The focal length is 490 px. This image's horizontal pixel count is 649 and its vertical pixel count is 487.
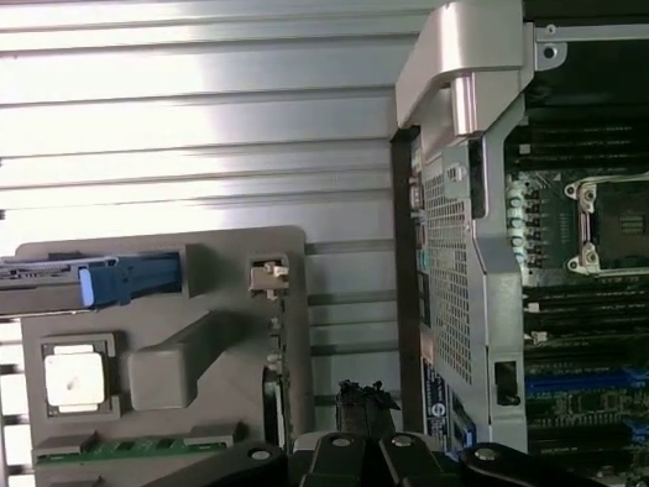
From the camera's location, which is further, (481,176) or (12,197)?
(12,197)

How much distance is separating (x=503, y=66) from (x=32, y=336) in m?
0.37

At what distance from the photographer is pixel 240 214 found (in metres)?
0.38

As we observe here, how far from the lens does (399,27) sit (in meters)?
0.38

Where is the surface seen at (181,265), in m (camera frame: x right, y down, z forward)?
(-0.098, 0.015, 0.336)

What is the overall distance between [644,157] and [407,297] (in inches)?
8.15

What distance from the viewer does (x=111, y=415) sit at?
0.36 metres

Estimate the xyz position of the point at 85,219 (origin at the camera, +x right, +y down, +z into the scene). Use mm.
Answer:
(-185, -19, 382)

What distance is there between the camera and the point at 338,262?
0.38 metres

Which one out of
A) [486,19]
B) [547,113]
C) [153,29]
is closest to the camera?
[486,19]

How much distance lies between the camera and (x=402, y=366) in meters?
0.36

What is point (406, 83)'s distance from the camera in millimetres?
284

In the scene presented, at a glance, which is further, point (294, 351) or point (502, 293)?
point (294, 351)

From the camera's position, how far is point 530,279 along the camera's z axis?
1.177ft

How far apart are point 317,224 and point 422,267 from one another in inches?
3.51

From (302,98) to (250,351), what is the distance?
0.20 m

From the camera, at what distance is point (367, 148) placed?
0.38 meters

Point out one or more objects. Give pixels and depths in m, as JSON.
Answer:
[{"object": "gpu", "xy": [273, 366], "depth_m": 0.309}]
